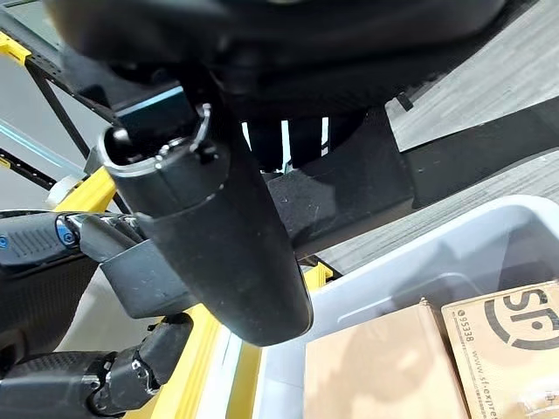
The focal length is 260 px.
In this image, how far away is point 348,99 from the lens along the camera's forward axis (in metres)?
0.064

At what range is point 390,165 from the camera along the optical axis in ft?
0.279

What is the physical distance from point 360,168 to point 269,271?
0.045 m

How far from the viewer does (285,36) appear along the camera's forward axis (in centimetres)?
4.4

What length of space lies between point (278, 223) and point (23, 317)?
0.155 metres

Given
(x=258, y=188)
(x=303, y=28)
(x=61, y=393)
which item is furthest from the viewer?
(x=61, y=393)

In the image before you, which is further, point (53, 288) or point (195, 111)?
point (53, 288)

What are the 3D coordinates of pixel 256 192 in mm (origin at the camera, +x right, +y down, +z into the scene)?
(-5, -6, 63)

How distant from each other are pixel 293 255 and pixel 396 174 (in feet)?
0.140

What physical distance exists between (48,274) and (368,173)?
6.43 inches

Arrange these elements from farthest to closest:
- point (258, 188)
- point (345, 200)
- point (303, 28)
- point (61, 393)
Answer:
point (61, 393), point (345, 200), point (258, 188), point (303, 28)

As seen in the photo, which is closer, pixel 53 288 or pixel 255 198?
pixel 255 198

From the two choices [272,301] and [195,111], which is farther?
[272,301]

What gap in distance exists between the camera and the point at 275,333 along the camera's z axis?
3.08 inches

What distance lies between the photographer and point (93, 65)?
0.047 meters

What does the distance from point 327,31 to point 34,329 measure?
0.197 m

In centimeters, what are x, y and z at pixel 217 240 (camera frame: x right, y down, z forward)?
(-1.4, 0.5, 5.9)

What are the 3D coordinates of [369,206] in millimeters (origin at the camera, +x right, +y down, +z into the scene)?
(30, -4, 87)

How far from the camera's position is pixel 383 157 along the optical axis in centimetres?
8.5

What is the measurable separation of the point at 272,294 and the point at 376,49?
60 millimetres

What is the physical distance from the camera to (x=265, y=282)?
68mm

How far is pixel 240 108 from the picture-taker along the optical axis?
0.062m

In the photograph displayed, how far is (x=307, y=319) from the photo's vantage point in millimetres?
84
